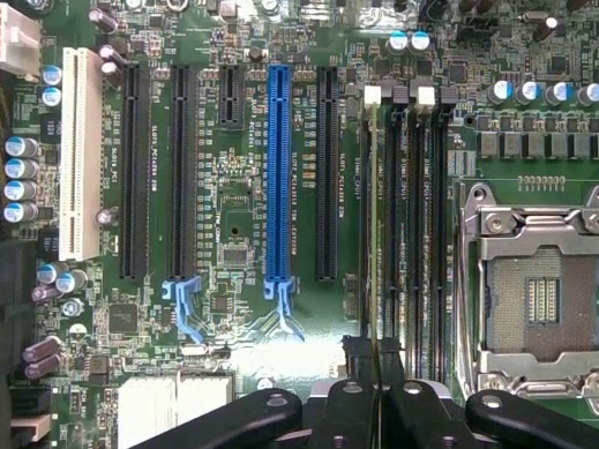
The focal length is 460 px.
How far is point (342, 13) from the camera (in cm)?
20.1
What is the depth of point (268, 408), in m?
0.090
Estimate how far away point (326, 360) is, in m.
0.197
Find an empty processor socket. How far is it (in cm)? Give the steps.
Position in the image: (543, 299)
Endpoints: (546, 394), (550, 206)
Size in the image = √((550 - 546)² + (394 - 206)²) = 188 px
Physical size ≈ 8.2 cm
Depth = focal length · physical size / size in the image = 460 · 8.2 / 188 = 20.1 cm
